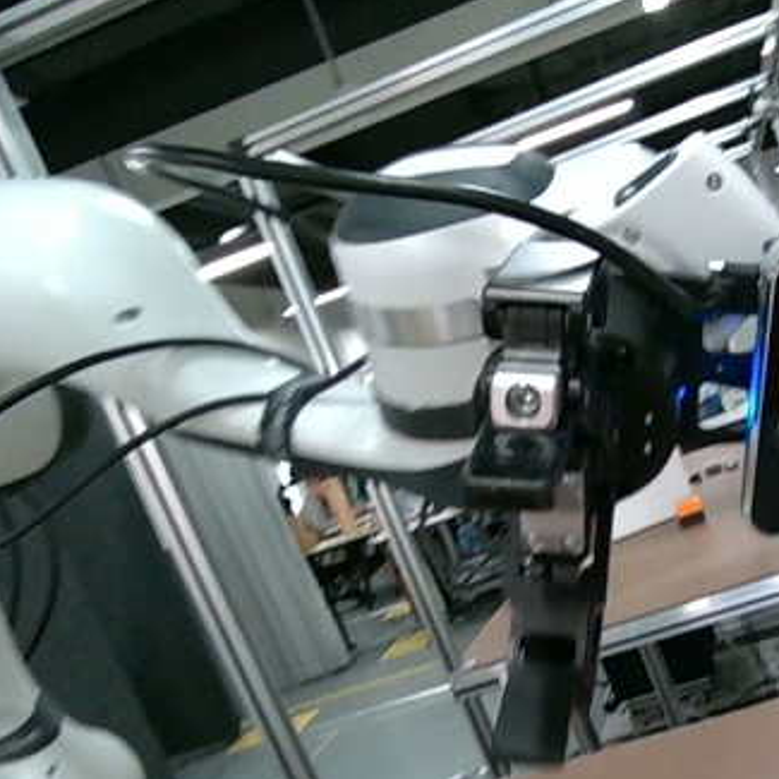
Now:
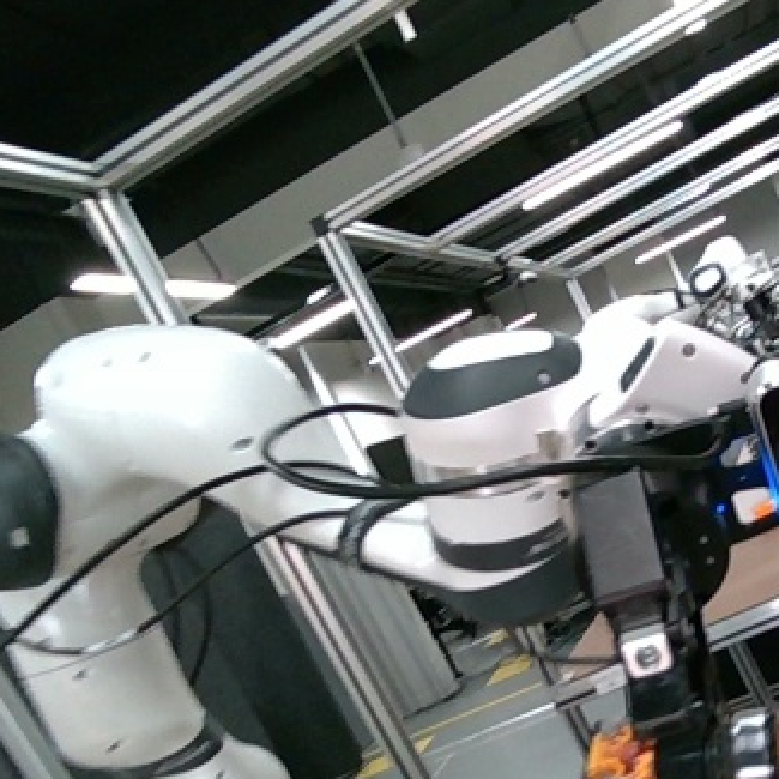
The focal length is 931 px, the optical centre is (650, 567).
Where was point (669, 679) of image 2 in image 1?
moved
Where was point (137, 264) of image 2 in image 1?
[13, 162]
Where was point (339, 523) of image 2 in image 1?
moved
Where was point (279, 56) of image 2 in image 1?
out of view
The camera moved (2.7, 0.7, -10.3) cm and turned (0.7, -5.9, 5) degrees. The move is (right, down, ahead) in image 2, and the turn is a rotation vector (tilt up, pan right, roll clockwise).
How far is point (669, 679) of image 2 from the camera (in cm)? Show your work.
Match in image 1: it moved, so can't triangulate
Estimated depth ≈ 49.5 cm
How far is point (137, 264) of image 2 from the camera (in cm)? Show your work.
Match in image 1: (13, 162)
Lens distortion: too large to triangulate
Estimated depth ≈ 133.8 cm
